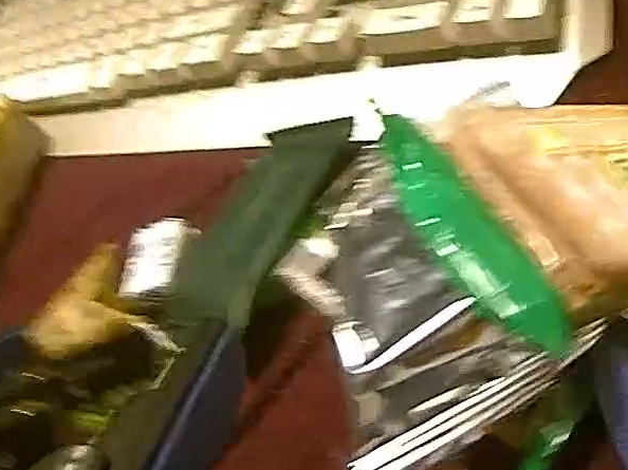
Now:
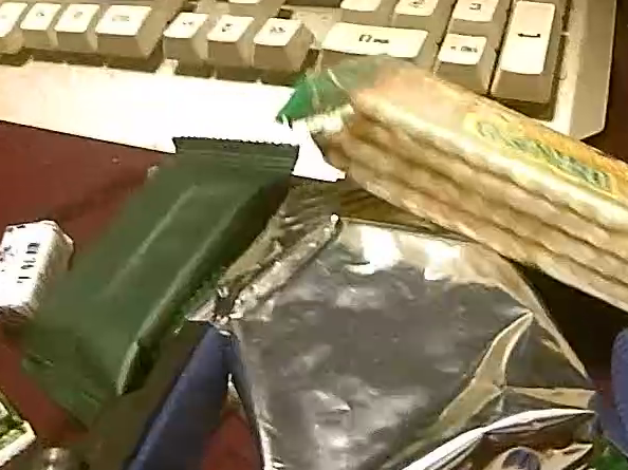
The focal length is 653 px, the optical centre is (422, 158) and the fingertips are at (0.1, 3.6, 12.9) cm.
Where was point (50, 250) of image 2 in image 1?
[181, 240]
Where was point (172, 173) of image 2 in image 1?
[267, 160]
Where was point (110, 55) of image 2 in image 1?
[199, 80]
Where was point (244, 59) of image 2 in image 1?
[307, 58]
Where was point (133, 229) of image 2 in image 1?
[238, 207]
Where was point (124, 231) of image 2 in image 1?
[231, 211]
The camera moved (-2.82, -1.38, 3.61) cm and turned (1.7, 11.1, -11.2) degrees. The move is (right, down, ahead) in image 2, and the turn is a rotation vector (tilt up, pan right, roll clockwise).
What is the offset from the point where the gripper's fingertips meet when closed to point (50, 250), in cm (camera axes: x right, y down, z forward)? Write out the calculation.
Match in image 1: (181, 240)
Lens distortion: too large to triangulate
Depth ≈ 16.9 cm
Right of the camera ≈ -11.0 cm
Down from the camera ≈ 2.7 cm
Offset = (right, down, depth) - fingertips = (-11.0, 2.7, 16.9) - (0.1, 3.6, 12.9) = (-11.1, -0.9, 4.0) cm
Between the fingers? no
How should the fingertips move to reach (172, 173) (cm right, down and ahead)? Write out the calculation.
Match in image 1: (267, 160)
Lens distortion: too large to triangulate
Depth ≈ 19.1 cm
Right of the camera ≈ -7.7 cm
Down from the camera ≈ 0.5 cm
Offset = (right, down, depth) - fingertips = (-7.7, 0.5, 19.1) - (0.1, 3.6, 12.9) = (-7.8, -3.1, 6.2) cm
Between the fingers? no
